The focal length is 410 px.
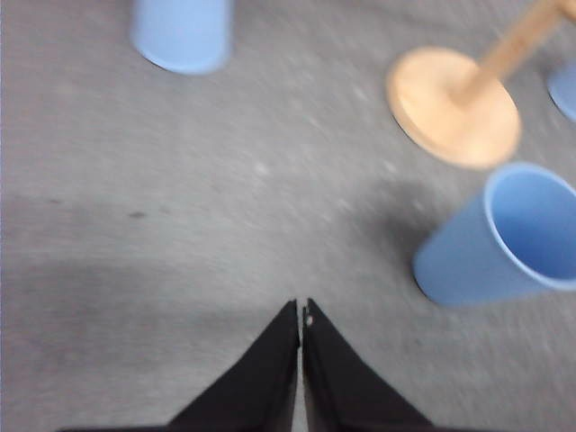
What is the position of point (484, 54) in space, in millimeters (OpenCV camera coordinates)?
(227, -198, 505)

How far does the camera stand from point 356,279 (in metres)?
0.325

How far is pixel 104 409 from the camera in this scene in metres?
0.243

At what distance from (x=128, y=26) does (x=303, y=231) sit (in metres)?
0.252

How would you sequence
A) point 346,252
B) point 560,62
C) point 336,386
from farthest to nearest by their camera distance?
point 560,62 > point 346,252 > point 336,386

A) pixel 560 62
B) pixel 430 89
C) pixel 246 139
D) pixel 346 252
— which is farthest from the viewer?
pixel 560 62

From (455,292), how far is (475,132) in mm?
198

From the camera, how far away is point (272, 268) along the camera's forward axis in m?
0.310

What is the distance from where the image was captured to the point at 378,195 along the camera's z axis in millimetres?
367

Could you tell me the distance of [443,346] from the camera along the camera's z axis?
0.319 m

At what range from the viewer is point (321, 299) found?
0.310 m

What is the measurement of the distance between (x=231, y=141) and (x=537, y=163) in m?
0.328

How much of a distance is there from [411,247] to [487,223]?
0.110 m

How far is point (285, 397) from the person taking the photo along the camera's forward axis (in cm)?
9.2

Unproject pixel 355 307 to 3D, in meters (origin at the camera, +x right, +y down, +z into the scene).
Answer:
(0.042, 0.071, 0.314)

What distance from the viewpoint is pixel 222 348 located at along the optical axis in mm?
276

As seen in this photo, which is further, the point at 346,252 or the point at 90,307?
the point at 346,252

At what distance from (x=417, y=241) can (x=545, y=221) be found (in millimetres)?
99

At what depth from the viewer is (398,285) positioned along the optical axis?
333 millimetres

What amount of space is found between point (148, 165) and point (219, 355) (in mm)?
155

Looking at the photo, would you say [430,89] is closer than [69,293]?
No

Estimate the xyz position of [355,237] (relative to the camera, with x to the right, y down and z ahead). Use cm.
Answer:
(4.7, 1.8, 34.2)

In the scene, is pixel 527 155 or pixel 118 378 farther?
pixel 527 155
